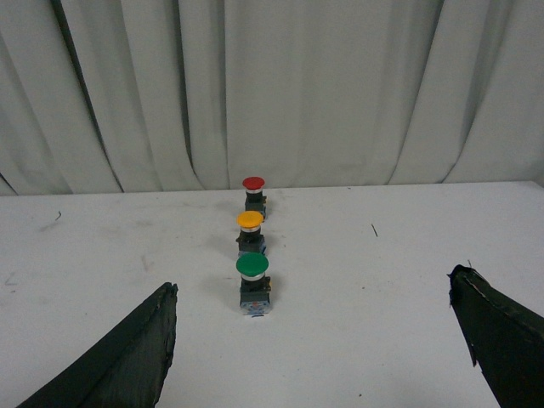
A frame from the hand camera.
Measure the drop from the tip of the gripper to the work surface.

The drop is 26.9 cm.

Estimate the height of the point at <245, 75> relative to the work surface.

It's 23.8 cm up.

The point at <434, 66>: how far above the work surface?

It's 24.4 cm up.

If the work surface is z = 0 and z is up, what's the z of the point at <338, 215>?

It's 0.0 cm up.

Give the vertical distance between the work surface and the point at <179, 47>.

It's 28.3 cm up.

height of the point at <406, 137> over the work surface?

Its height is 11.7 cm.

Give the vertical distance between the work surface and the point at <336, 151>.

It's 8.7 cm up.

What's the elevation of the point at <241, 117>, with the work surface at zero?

It's 16.4 cm up.

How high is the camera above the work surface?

The camera is at 34.1 cm.

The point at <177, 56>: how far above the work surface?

It's 27.1 cm up.

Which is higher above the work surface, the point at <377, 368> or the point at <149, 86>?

It's the point at <149, 86>.

